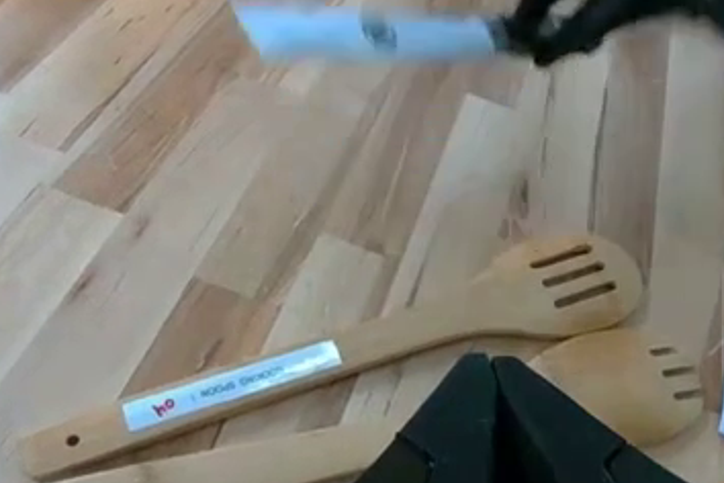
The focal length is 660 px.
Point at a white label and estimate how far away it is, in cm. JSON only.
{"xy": [311, 359], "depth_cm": 29.3}
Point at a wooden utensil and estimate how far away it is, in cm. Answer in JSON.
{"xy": [557, 289], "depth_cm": 34.8}
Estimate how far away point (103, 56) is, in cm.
37.1
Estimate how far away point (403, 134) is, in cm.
39.0
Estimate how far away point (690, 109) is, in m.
0.469
